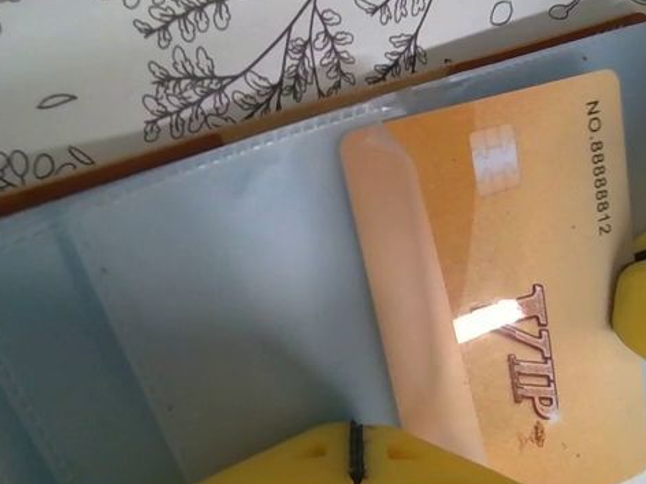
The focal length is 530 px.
<question>How far is the point at <346, 163> from me, looking through this camera? Give it in metres. Digits only.</question>
<answer>0.084</answer>
<question>What's the distance from my viewpoint to the orange credit card at <519, 242>? Give it in metres. Digits only.</question>
<answer>0.092</answer>
<question>Estimate the true distance between the orange credit card at <519, 242> and the point at <471, 6>. Give it in metres. Digits only.</question>
<answer>0.047</answer>
<question>Is the point at <89, 141> located more distant from the camera compared to the point at <471, 6>? Write 1 for yes and 0 for no.</question>
<answer>0</answer>
